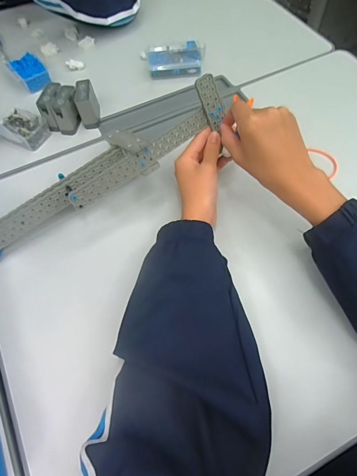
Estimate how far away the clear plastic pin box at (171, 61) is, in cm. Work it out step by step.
Edge pixels: (145, 58), (204, 54)
Physical size ≈ 10.5 cm
Apparent size = sqrt((204 - 145)^2 + (58 - 54)^2) = 59 px
Focal length ≈ 330 px
Distance from the camera = focal length * physical size / apparent size = 330 * 10.5 / 59 = 58.7 cm
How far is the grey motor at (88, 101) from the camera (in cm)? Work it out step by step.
Edge pixels: (78, 80), (96, 128)
Physical size ≈ 8.1 cm
Apparent size = sqrt((96 - 78)^2 + (128 - 80)^2) = 51 px
Distance from the camera = focal length * physical size / apparent size = 330 * 8.1 / 51 = 52.4 cm
